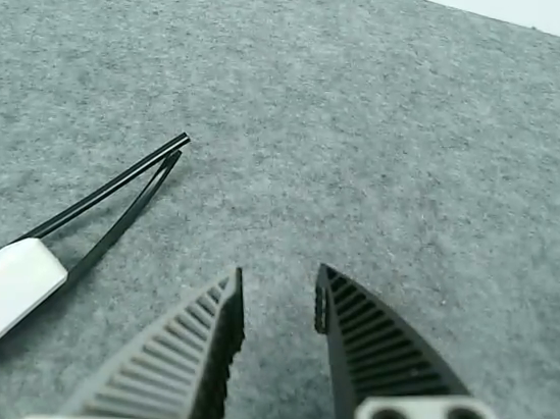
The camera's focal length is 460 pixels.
Tell me the distance between the camera and the surface at column 531, row 318. Give it in inches. Answer in JSON. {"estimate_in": 7.9}
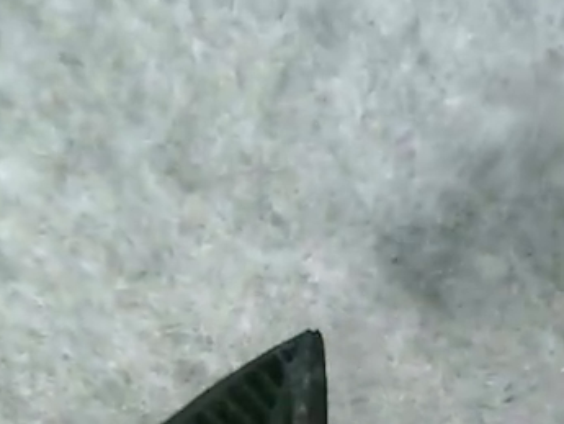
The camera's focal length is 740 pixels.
Tell me the distance between the camera and the surface at column 275, row 162. Give it in inches. Answer in JSON. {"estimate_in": 5.3}
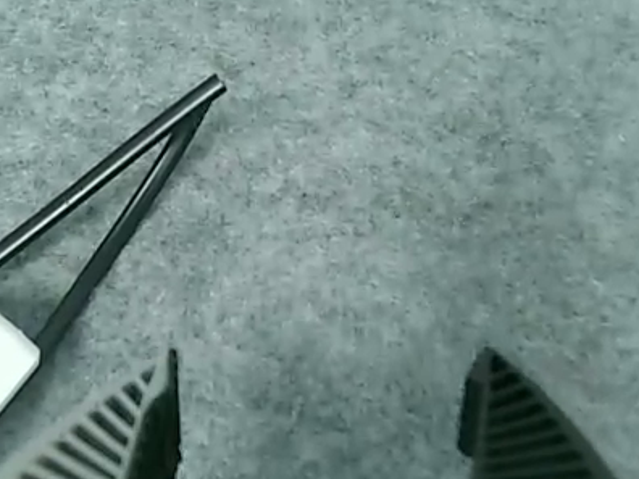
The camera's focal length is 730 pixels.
Tell me the distance between the camera and the surface at column 58, row 102. Give it in inches. Answer in JSON. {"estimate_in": 6.9}
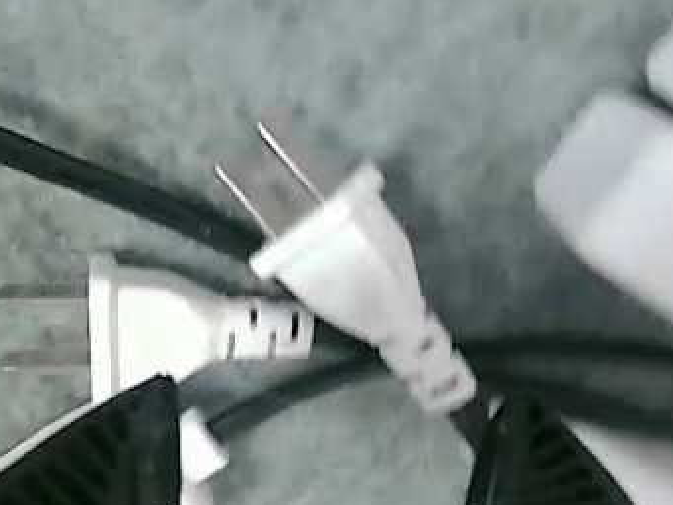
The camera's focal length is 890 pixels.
Tell me the distance between the camera and the surface at column 4, row 210. Give it in inches. Answer in JSON. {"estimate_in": 6.0}
